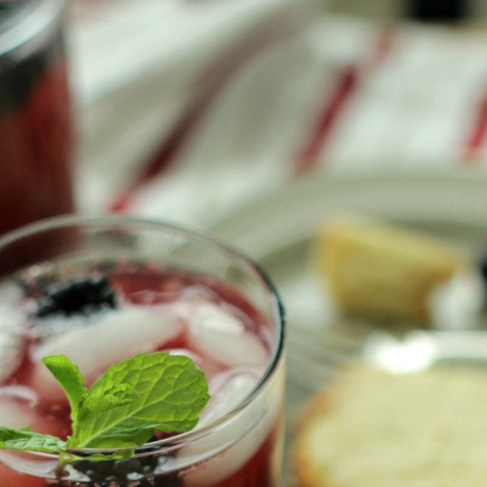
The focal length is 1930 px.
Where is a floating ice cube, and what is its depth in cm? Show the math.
Location: (107, 342)
Opposite edges: (33, 370), (176, 317)
Apparent span = √((176 - 33)² + (370 - 317)²) = 153 px
Real span ≈ 3.6 cm
Depth = focal length × real span / apparent span = 1930 × 3.6 / 153 = 45.4 cm
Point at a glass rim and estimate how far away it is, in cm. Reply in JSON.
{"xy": [96, 223], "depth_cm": 47.9}
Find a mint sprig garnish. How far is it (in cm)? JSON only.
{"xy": [108, 407], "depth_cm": 41.9}
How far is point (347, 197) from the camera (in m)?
0.68
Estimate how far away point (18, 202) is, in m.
0.54
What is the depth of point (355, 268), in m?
0.64
